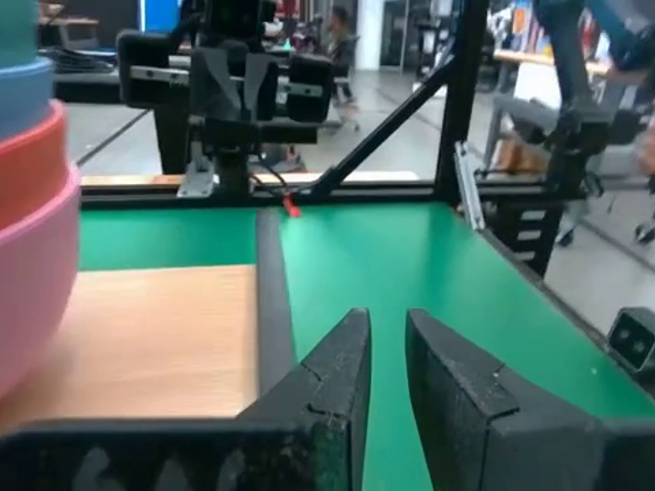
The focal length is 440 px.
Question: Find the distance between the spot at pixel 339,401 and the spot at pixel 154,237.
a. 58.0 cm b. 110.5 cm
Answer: a. 58.0 cm

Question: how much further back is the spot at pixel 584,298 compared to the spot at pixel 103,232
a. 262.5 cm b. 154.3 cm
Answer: b. 154.3 cm

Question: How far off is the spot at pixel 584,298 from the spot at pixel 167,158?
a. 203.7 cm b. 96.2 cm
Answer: a. 203.7 cm

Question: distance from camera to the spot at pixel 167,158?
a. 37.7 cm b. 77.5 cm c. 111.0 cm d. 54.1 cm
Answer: c. 111.0 cm

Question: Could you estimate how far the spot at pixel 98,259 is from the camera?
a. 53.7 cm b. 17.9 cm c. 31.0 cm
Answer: a. 53.7 cm

